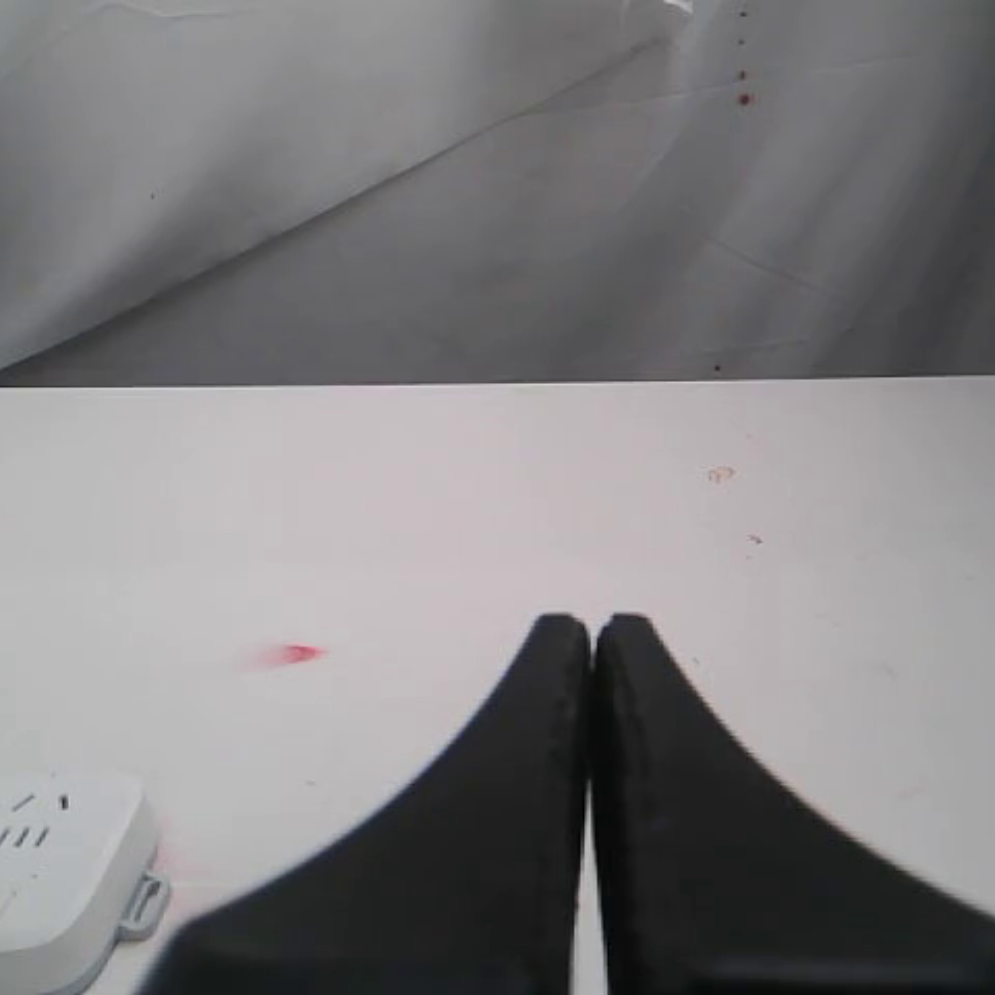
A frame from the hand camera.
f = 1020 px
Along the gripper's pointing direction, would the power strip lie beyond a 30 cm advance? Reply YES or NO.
NO
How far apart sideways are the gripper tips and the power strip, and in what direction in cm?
The lateral offset of the power strip from the gripper fingertips is 16.3 cm left.
